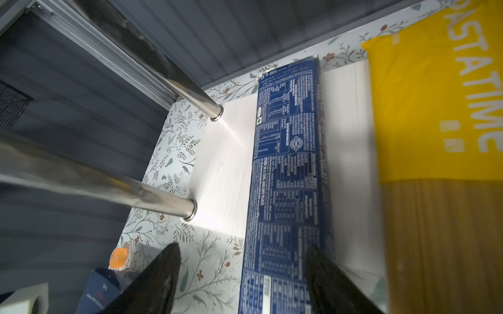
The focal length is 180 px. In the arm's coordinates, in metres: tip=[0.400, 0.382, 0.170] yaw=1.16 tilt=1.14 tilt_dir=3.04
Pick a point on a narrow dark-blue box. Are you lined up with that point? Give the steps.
Narrow dark-blue box: pixel (288, 176)
Where the gripper would land if it went straight down: (284, 262)
Gap right in the image: about 0.012 m
Gap up in the image: about 0.062 m
Image right, in the arm's axes = (cos(yaw), sin(yaw)) = (cos(1.16), sin(1.16)) = (0.399, 0.917)
Image up, in the arm's axes = (-sin(yaw), cos(yaw)) = (-0.917, 0.399)
Move = gap right * image right + gap up * image up = 0.012 * (0.399, 0.917) + 0.062 * (-0.917, 0.399) = (-0.052, 0.036) m
Target = tip + move = (0.400, 0.382) + (-0.052, 0.036) = (0.348, 0.418) m
Length of the move = sqrt((-0.052)^2 + 0.036^2) = 0.063 m
Lined up (within 0.02 m)? 0.063 >= 0.02, so no
